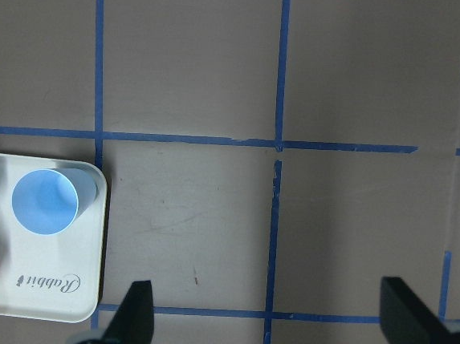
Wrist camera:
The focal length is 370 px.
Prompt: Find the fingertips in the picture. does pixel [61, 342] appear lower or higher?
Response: Pixel [61, 342] is lower in the picture.

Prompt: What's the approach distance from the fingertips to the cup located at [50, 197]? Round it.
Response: Still 0.32 m.

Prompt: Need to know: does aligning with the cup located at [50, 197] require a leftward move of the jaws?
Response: yes

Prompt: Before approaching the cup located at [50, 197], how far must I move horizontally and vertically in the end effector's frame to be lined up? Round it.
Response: It's 0.25 m left and 0.04 m down.

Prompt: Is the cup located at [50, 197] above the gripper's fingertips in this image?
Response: Yes.

